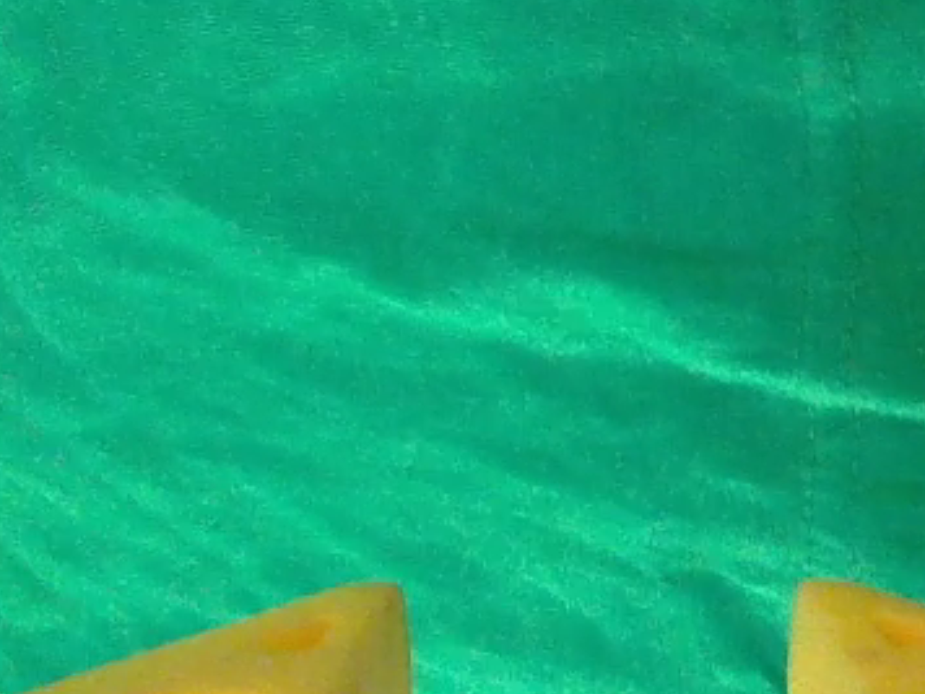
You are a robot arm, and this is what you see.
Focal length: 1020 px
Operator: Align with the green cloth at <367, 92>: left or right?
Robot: left
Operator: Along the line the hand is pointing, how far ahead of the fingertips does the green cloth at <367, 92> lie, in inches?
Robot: 2.7 inches
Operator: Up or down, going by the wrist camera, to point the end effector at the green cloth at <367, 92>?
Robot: up
